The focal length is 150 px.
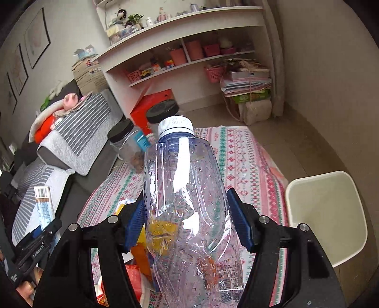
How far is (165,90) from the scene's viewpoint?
1.100 m

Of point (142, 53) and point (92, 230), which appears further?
point (142, 53)

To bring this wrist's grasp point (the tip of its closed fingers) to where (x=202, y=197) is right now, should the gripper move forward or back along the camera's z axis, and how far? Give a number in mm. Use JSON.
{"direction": "back", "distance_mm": 31}

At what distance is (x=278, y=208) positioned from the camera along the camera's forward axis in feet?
0.817

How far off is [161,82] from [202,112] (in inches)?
17.06

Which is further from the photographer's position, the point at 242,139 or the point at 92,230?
the point at 242,139

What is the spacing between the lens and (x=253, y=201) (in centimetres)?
28.1

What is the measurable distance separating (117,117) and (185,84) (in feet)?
2.063

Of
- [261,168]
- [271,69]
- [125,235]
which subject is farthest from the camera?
[271,69]

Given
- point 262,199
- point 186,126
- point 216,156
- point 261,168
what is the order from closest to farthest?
point 186,126 → point 262,199 → point 261,168 → point 216,156

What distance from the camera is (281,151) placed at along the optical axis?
0.662 meters

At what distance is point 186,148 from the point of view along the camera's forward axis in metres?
0.121

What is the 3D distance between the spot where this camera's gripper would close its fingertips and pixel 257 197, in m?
0.221

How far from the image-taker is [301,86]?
1.928 feet

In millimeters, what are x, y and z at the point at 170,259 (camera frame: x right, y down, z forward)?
(-12, 64, 73)

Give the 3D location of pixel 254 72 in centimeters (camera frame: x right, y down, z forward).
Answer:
(37.9, -48.7, 70.4)

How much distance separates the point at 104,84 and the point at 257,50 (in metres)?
1.187

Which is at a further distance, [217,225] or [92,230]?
[217,225]

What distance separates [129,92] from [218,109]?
0.725 m

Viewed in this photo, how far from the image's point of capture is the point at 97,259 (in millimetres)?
260

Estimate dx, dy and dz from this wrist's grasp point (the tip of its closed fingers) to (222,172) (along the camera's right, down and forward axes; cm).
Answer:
(8.1, 0.6, 22.7)

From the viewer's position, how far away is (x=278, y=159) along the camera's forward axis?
634 mm

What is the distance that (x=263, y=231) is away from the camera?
0.066 m

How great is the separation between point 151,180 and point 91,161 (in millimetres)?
866

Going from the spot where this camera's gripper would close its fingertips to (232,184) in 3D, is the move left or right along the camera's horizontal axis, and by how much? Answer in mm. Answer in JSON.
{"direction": "right", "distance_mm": 98}

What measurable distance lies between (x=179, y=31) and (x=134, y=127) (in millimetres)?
573

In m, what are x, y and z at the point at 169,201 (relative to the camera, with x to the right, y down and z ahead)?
(-0.014, 0.032, 0.095)
